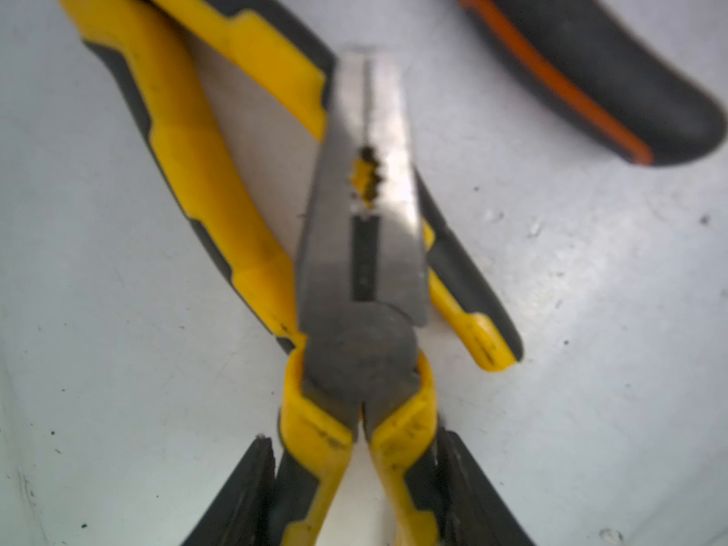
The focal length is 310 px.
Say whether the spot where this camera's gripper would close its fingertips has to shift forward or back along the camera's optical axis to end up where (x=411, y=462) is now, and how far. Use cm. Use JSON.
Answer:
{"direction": "back", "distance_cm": 2.5}

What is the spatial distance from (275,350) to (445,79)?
0.272 feet

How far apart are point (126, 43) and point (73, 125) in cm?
4.2

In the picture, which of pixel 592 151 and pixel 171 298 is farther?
pixel 171 298

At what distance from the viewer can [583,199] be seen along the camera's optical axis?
70 millimetres

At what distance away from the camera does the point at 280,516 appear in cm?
7.0

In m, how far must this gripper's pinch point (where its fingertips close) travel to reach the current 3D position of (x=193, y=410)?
0.06

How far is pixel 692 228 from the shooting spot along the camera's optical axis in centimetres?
6.9

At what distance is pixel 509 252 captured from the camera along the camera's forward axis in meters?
0.08

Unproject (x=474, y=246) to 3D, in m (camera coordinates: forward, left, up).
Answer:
(0.077, -0.027, 0.006)

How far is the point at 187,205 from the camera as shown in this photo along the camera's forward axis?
0.07 metres

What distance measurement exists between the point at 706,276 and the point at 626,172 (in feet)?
0.10

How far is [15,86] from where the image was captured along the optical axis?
8.2 centimetres

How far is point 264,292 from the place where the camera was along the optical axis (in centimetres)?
7.3

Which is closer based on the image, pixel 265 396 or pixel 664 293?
pixel 664 293

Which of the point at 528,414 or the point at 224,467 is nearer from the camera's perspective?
the point at 528,414

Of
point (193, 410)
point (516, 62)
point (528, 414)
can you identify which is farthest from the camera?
point (193, 410)

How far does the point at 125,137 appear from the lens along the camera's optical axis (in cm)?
8.2

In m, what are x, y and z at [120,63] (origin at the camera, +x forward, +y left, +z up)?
(0.060, 0.050, 0.040)

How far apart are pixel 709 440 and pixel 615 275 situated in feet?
0.17

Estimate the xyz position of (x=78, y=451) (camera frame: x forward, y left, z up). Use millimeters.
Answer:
(133, 131, -76)

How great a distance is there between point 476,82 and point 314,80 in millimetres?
34

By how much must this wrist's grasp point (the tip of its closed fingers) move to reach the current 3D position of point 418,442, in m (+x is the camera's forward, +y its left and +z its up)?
(-0.025, -0.016, 0.015)

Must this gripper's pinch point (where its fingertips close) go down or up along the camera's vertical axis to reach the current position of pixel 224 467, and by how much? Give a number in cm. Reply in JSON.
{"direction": "down", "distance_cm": 2.3}

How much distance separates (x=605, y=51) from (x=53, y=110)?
5.18 inches

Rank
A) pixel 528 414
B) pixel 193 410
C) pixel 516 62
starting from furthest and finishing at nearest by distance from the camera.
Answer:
pixel 193 410, pixel 528 414, pixel 516 62

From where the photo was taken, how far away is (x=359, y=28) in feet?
0.21
